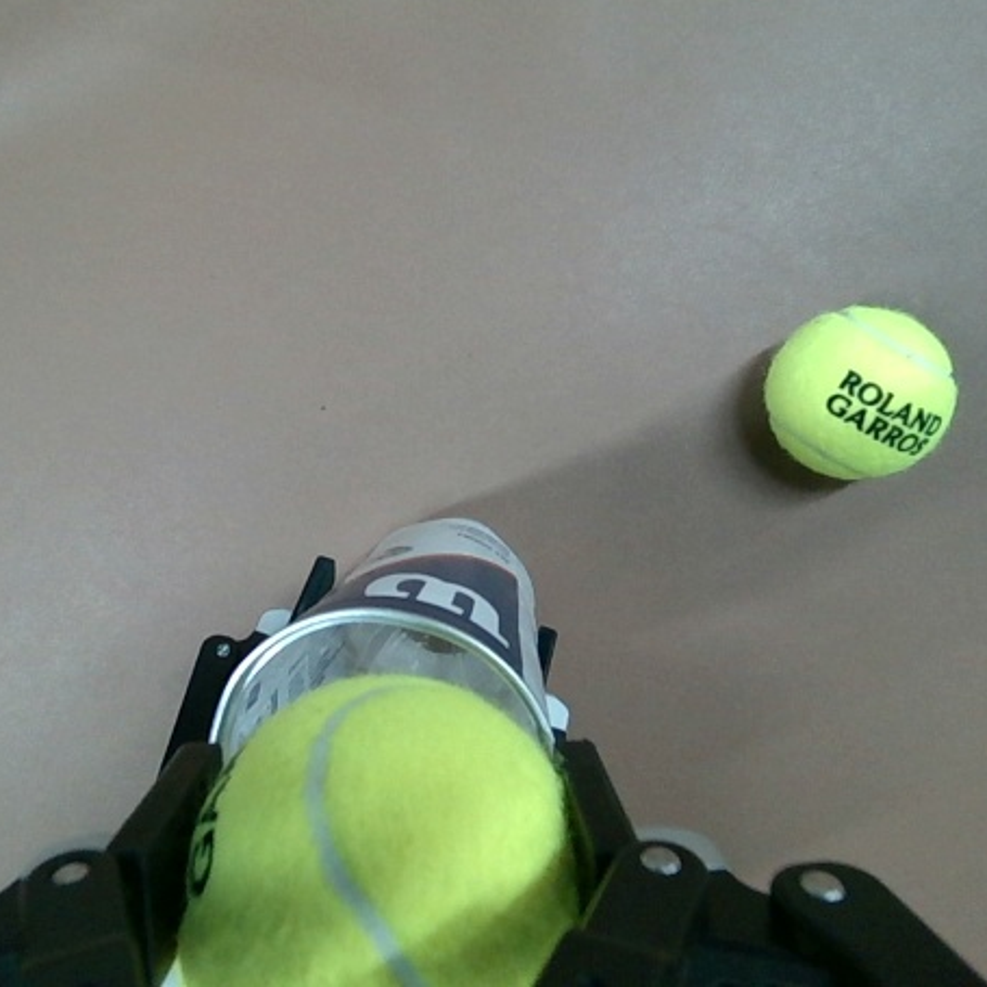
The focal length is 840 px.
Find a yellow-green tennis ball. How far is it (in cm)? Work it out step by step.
Position in the image: (860, 385)
Edges: (840, 311), (881, 476)
Span in the image = √((881 − 840)² + (476 − 311)²) = 170 px
Physical span ≈ 6.5 cm
Depth = focal length × physical span ÷ span in the image = 840 × 6.5 ÷ 170 = 32.1 cm
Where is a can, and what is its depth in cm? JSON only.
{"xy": [434, 606], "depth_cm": 18.5}
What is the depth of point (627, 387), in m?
0.372
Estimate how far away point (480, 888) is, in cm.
10.8
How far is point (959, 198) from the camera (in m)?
0.356
